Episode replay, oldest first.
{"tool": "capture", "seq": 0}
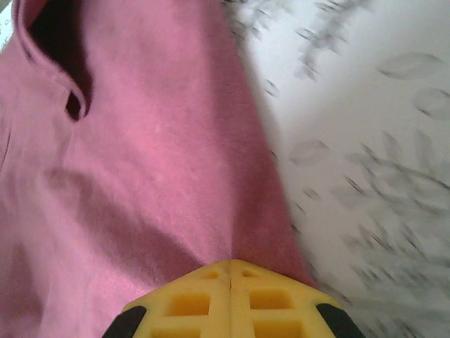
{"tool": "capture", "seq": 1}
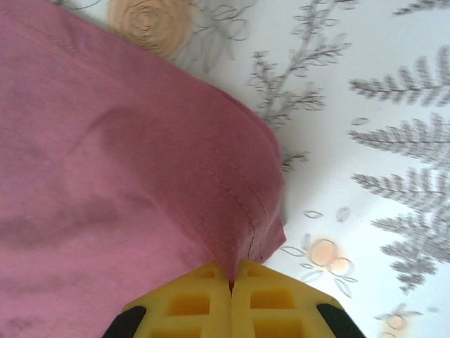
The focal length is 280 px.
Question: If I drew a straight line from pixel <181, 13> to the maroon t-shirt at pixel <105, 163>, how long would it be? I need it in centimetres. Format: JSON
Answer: {"estimate_cm": 7.5}

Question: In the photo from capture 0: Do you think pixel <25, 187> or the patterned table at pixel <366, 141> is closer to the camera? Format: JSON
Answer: {"estimate": "patterned table at pixel <366, 141>"}

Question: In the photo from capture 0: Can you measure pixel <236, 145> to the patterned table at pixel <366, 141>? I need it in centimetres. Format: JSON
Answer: {"estimate_cm": 3.8}

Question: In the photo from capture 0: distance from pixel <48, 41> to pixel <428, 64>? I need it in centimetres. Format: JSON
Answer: {"estimate_cm": 19.6}

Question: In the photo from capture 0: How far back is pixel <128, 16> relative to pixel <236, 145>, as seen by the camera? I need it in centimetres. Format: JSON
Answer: {"estimate_cm": 3.4}

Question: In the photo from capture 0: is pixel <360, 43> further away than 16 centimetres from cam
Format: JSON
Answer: {"estimate": false}

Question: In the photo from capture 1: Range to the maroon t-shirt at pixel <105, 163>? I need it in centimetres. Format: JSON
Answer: {"estimate_cm": 12.7}

